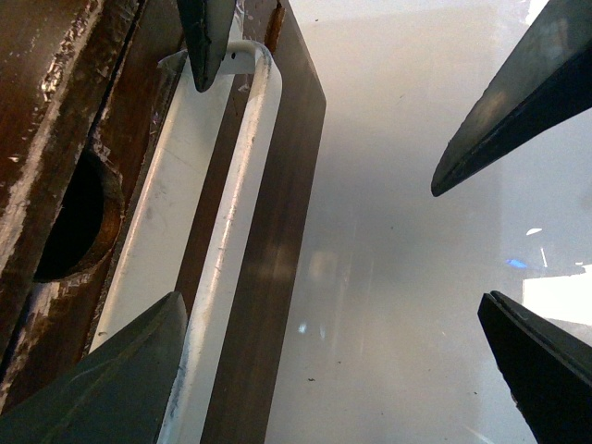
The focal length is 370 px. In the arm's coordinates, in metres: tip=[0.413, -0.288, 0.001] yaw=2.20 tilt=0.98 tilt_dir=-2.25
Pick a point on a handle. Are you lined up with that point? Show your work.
Handle: at (232, 232)
Going straight down, the gripper lands at: (396, 350)
Offset right in the image: about -0.033 m
Offset up in the image: about 0.021 m
Image right, in the arm's axes = (cos(yaw), sin(yaw)) = (cos(2.20), sin(2.20)) = (-0.589, 0.808)
Image up, in the arm's axes = (-sin(yaw), cos(yaw)) = (-0.808, -0.589)
Move = offset right * image right + offset up * image up = -0.033 * (-0.589, 0.808) + 0.021 * (-0.808, -0.589) = (0.002, -0.039) m
New position = tip + move = (0.413, -0.288) + (0.002, -0.039) = (0.415, -0.327) m
Distance to move = sqrt(0.002^2 + (-0.039)^2) = 0.039 m
Lined up (within 0.02 m)? 0.039 >= 0.02, so no
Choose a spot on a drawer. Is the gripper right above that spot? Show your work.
Drawer: at (51, 101)
Going straight down, the gripper lands at: (396, 350)
Offset right in the image: about -0.064 m
Offset up in the image: about 0.045 m
Image right, in the arm's axes = (cos(yaw), sin(yaw)) = (cos(2.20), sin(2.20)) = (-0.589, 0.808)
Image up, in the arm's axes = (-sin(yaw), cos(yaw)) = (-0.808, -0.589)
Move = offset right * image right + offset up * image up = -0.064 * (-0.589, 0.808) + 0.045 * (-0.808, -0.589) = (0.001, -0.078) m
New position = tip + move = (0.413, -0.288) + (0.001, -0.078) = (0.414, -0.366) m
Distance to move = sqrt(0.001^2 + (-0.078)^2) = 0.078 m
Lined up (within 0.02 m)? 0.078 >= 0.02, so no
